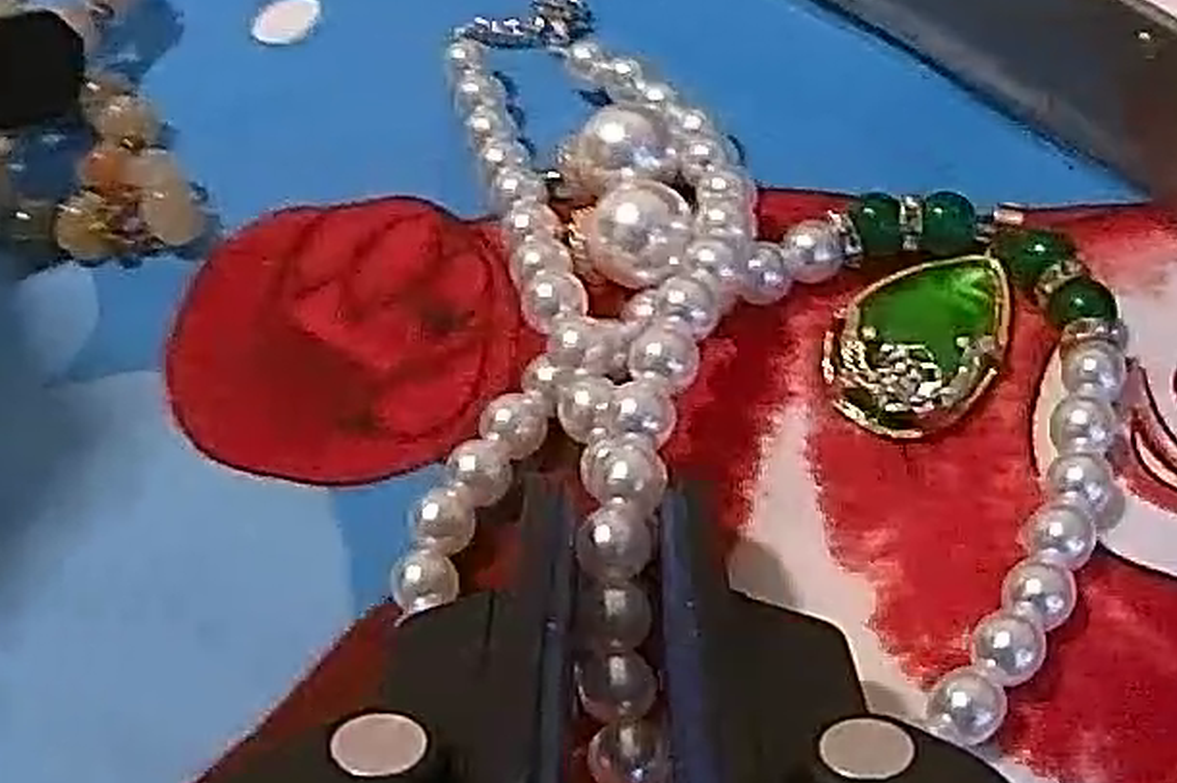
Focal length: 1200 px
[INFO] range to the green pendant at (913, 350): 5.4 in.
[INFO] the green pendant at (913, 350) breadth: 0.9 in.
